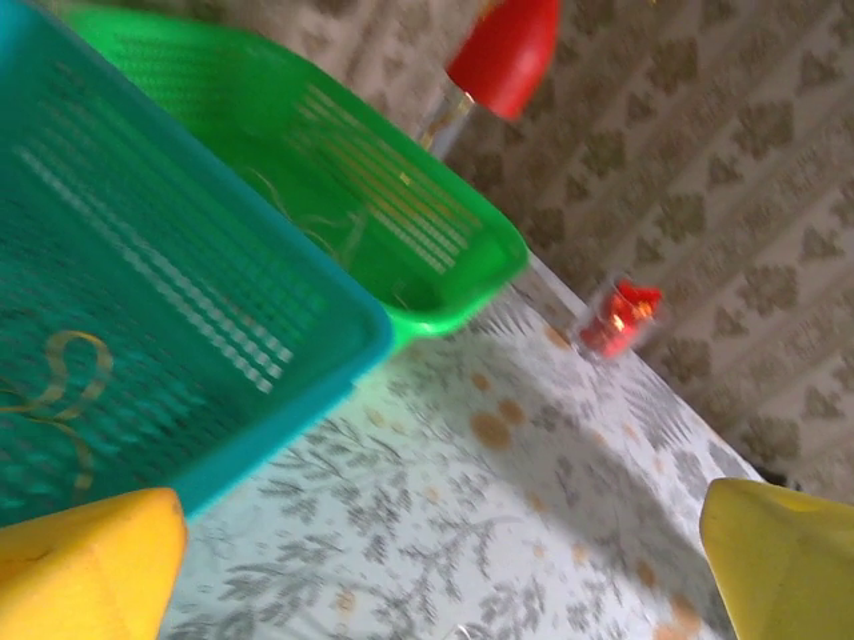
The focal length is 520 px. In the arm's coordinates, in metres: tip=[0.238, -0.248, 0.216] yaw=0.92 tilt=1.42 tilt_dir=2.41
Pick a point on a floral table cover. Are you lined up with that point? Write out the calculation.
Floral table cover: at (502, 490)
Going straight down, the gripper lands: below the image
Offset right in the image ≈ 0.164 m
Offset up in the image ≈ 0.189 m
Image right, in the arm's axes = (cos(yaw), sin(yaw)) = (cos(0.92), sin(0.92)) = (0.606, 0.796)
Image up, in the arm's axes = (-sin(yaw), cos(yaw)) = (-0.796, 0.606)
Move = offset right * image right + offset up * image up = 0.164 * (0.606, 0.796) + 0.189 * (-0.796, 0.606) = (-0.051, 0.245) m
Goal = tip + move = (0.238, -0.248) + (-0.051, 0.245) = (0.187, -0.003) m
Distance to move = sqrt((-0.051)^2 + 0.245^2) = 0.250 m
Lined up (within 0.02 m)? 0.250 >= 0.02, so no
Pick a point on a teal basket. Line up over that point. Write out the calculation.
Teal basket: at (179, 332)
Going straight down, the gripper lands: below the image
Offset right in the image ≈ -0.090 m
Offset up in the image ≈ 0.212 m
Image right, in the arm's axes = (cos(yaw), sin(yaw)) = (cos(0.92), sin(0.92)) = (0.606, 0.796)
Image up, in the arm's axes = (-sin(yaw), cos(yaw)) = (-0.796, 0.606)
Move = offset right * image right + offset up * image up = -0.090 * (0.606, 0.796) + 0.212 * (-0.796, 0.606) = (-0.223, 0.057) m
Goal = tip + move = (0.238, -0.248) + (-0.223, 0.057) = (0.015, -0.191) m
Distance to move = sqrt((-0.223)^2 + 0.057^2) = 0.230 m
Lined up before the move (within 0.02 m)? 0.230 >= 0.02, so no
